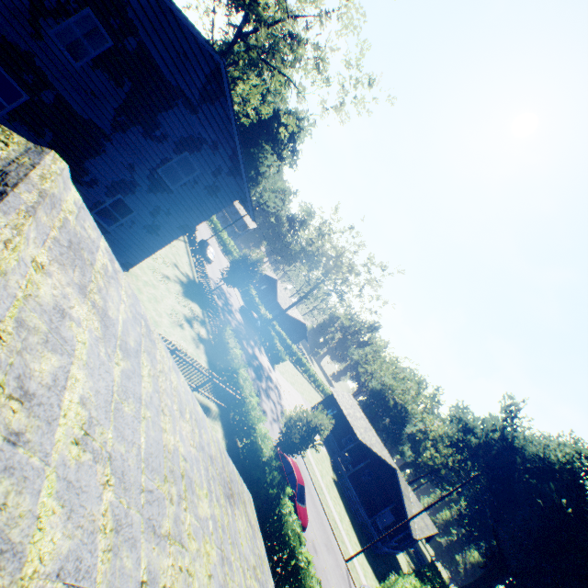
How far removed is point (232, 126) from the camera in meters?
12.7

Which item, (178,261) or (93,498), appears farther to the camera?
(178,261)

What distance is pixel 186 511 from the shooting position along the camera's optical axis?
2.11 m

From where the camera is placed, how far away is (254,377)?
96.1 feet

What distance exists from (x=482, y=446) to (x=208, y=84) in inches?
2565

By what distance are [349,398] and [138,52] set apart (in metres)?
50.6

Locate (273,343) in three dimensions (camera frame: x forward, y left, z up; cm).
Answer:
(4322, 304, -723)

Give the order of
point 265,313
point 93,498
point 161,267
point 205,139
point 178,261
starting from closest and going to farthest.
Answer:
point 93,498 → point 205,139 → point 161,267 → point 178,261 → point 265,313

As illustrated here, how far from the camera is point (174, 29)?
10.7 metres

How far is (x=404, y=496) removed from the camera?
33.4 m

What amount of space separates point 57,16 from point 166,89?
3.48 metres

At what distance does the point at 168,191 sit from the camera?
1370 centimetres

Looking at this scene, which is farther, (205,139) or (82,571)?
(205,139)

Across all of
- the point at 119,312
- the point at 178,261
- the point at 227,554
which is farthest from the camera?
the point at 178,261

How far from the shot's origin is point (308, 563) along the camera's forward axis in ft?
42.8

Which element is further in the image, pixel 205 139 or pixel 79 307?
pixel 205 139

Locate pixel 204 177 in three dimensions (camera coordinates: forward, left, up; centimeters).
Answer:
(1395, 425, 552)

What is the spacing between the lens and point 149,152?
1254 centimetres

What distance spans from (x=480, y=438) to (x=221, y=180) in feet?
202

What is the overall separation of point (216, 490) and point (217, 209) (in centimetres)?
1383

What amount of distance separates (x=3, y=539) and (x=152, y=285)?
21.2 m

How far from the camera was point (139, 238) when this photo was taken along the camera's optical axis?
1441 centimetres

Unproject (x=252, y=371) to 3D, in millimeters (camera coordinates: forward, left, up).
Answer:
(29547, 4201, -7802)
